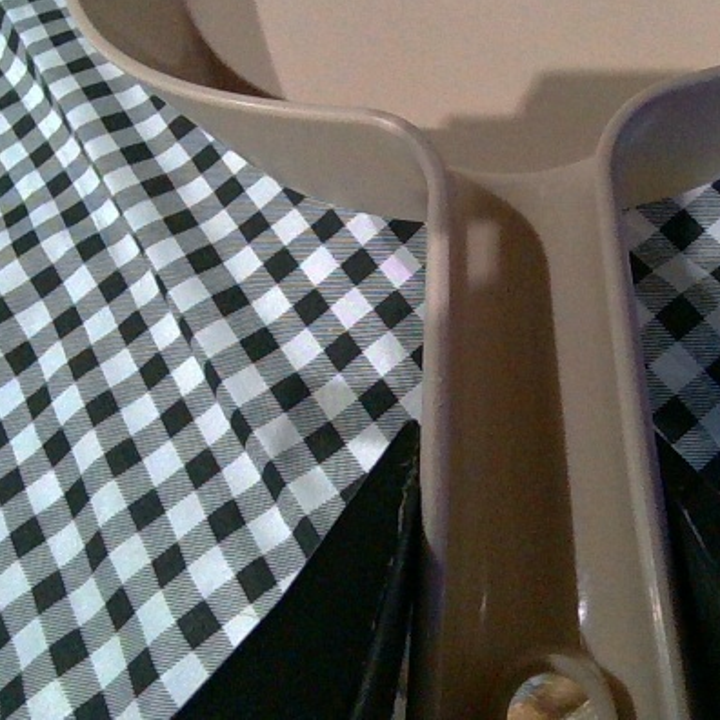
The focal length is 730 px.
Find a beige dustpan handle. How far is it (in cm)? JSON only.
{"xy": [546, 575], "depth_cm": 9.1}
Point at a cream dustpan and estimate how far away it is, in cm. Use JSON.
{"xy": [506, 48], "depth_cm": 18.4}
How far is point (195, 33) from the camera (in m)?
0.195
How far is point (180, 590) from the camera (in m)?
0.210
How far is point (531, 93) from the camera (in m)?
0.178
